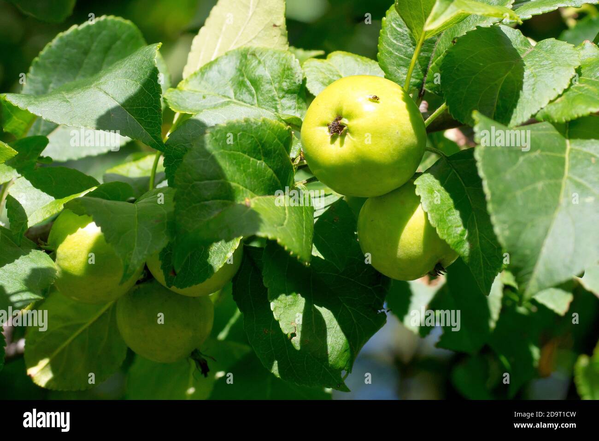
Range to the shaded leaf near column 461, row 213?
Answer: 15.8 in
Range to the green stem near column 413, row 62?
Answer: 16.8 in
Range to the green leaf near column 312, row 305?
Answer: 17.1 in
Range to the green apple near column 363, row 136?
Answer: 15.5 in
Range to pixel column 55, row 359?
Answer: 21.0 in
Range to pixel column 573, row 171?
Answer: 14.5 in
